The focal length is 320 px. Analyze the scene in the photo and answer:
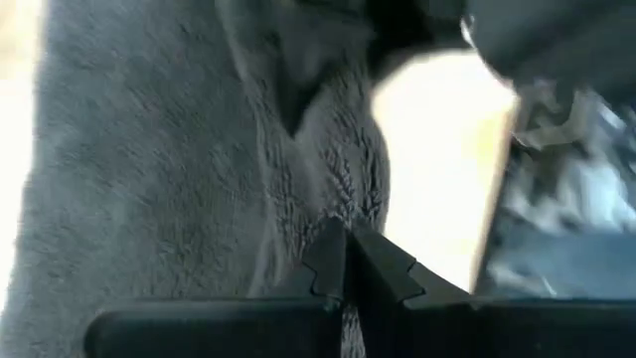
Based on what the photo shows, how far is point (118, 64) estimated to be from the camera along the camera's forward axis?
0.15 metres

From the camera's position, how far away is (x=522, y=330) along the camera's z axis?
35 millimetres

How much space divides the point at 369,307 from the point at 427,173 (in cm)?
17.5

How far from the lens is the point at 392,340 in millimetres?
63

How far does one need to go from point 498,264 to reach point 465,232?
0.04 m

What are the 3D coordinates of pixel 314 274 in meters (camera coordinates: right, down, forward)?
(-0.001, 0.019, 0.067)

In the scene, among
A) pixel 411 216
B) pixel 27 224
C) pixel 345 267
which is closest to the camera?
pixel 345 267

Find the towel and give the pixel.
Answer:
(170, 158)

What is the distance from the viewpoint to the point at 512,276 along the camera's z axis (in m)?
0.24

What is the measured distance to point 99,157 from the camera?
0.15 meters

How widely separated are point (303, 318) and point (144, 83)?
0.15 m

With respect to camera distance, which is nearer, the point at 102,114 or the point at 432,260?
the point at 102,114

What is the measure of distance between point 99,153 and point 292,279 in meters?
0.13

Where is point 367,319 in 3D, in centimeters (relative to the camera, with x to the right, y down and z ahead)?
(1.2, 3.5, 8.1)

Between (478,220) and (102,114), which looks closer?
(102,114)

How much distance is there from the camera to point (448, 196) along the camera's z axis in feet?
0.79

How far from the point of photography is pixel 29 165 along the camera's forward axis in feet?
0.46

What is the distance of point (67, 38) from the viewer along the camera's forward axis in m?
0.15
